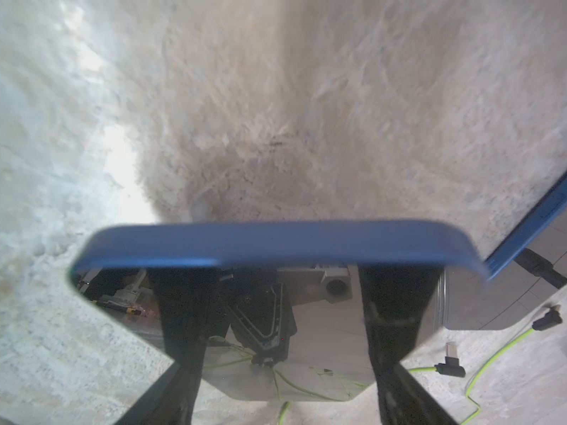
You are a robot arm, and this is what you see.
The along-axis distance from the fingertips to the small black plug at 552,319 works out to 6.0 centimeters.
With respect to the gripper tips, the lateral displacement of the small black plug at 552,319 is 19.1 centimeters right.
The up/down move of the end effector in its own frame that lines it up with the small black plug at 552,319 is 4.9 centimeters down.
